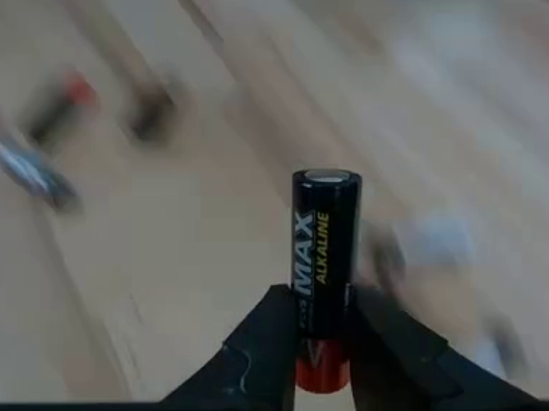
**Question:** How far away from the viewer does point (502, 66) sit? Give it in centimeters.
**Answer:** approx. 30.1 centimetres

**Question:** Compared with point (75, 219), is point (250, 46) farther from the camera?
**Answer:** yep

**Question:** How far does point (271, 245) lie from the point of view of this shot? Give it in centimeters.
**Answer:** approx. 23.3 centimetres

